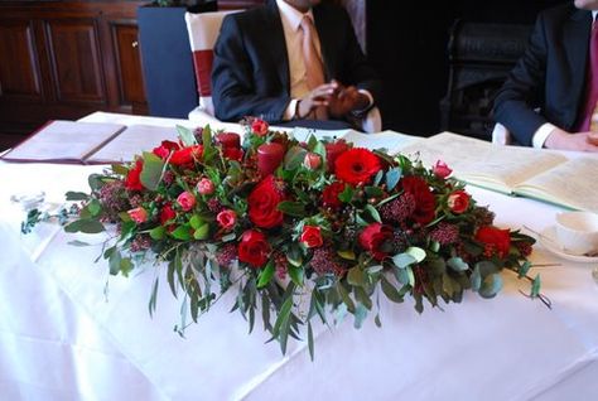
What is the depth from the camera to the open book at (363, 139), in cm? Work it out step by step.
Edges: (291, 129), (411, 144)
Real size across the line of sight ≈ 28.9 cm
Apparent size = √((411 - 291)² + (144 - 129)²) = 121 px
Focal length ≈ 670 px
Depth = focal length × real size / apparent size = 670 × 28.9 / 121 = 160.0 cm
